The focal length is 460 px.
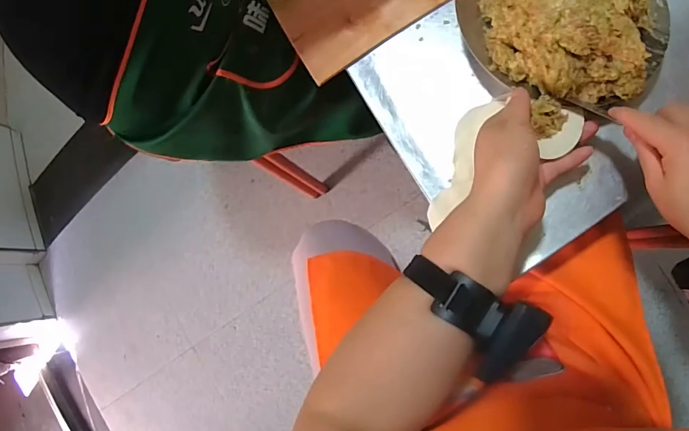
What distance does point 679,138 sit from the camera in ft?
0.904

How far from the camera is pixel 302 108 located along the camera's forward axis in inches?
23.55

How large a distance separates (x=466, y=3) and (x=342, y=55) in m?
0.145

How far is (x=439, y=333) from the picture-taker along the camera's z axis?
305 millimetres

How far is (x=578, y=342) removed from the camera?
438 mm

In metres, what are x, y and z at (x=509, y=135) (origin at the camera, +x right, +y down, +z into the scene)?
(0.124, -0.061, 0.326)

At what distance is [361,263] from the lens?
0.663m

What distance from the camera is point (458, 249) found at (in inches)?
12.62

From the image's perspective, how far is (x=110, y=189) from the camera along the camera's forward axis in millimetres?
1332

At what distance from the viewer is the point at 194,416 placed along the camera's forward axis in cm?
118.1

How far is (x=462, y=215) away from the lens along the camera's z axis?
328 mm

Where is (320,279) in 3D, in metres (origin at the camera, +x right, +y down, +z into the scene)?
(-0.036, 0.090, 0.642)

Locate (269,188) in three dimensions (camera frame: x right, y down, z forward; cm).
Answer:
(-19.8, -6.8, 118.0)

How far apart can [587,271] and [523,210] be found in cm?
22.5
